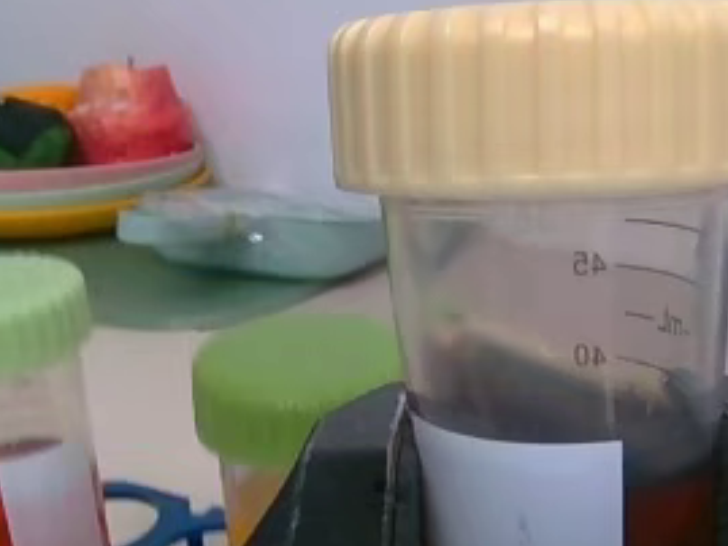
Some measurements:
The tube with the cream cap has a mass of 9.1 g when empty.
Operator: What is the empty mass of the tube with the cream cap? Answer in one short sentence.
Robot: Its empty mass is 9.1 g.
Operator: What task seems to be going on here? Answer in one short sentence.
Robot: The gripper seems to be grasping or moving a capped sample tube.
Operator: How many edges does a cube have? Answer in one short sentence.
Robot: A cube has 12 edges.
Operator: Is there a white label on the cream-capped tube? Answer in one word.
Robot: Yes
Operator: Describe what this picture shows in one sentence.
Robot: A robot gripper is close to a clear plastic tube with a ribbed cream cap, with green-capped containers, a blue object, stacked plates and a red apple-like item behind it.
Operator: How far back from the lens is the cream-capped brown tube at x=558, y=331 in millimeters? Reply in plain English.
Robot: About 73 millimetres from the camera.
